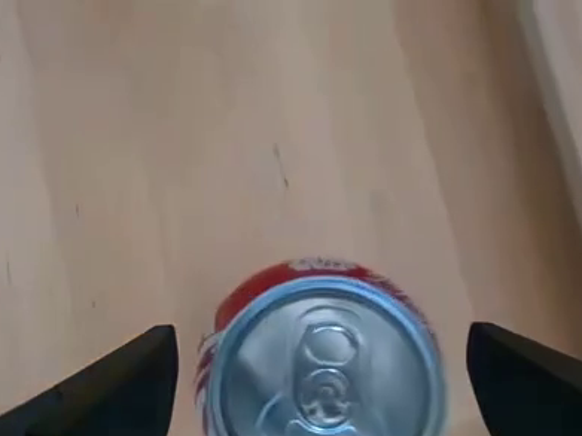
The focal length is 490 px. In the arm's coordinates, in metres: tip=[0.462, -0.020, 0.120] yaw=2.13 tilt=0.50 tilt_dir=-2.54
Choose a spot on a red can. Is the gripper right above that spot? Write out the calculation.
Red can: pixel (320, 390)
Going straight down, the gripper lands at: (319, 349)
Gap right in the image ≈ 0.000 m
Gap up in the image ≈ -0.009 m
Image right, in the arm's axes = (cos(yaw), sin(yaw)) = (cos(2.13), sin(2.13)) = (-0.531, 0.848)
Image up, in the arm's axes = (-sin(yaw), cos(yaw)) = (-0.848, -0.531)
Move = gap right * image right + gap up * image up = 0.000 * (-0.531, 0.848) + (-0.009) * (-0.848, -0.531) = (0.008, 0.005) m
New position = tip + move = (0.462, -0.020) + (0.008, 0.005) = (0.470, -0.015) m
Length of the move = sqrt(0.008^2 + 0.005^2) = 0.009 m
Lined up (within 0.02 m)? 0.009 < 0.02, so yes
